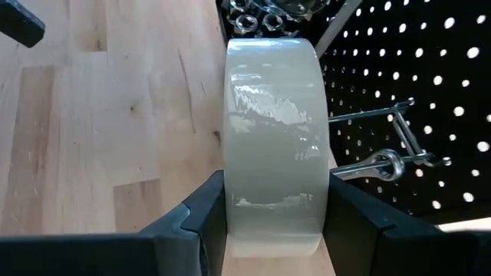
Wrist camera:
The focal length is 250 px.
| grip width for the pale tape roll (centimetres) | 3.6 |
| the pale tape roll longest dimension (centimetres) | 8.9 |
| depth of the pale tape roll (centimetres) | 8.4 |
